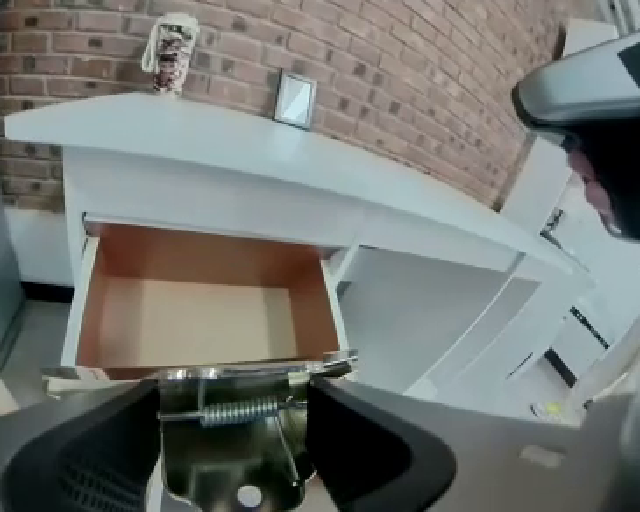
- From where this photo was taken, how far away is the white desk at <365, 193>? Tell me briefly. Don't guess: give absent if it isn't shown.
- Measured from the camera, the white desk at <365, 193> is 221 millimetres away.
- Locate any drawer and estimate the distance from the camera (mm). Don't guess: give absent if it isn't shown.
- <206, 297>, 345 millimetres
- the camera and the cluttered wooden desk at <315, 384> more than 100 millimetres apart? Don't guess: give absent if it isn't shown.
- absent
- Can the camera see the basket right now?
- No.
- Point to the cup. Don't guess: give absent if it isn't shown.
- <172, 53>
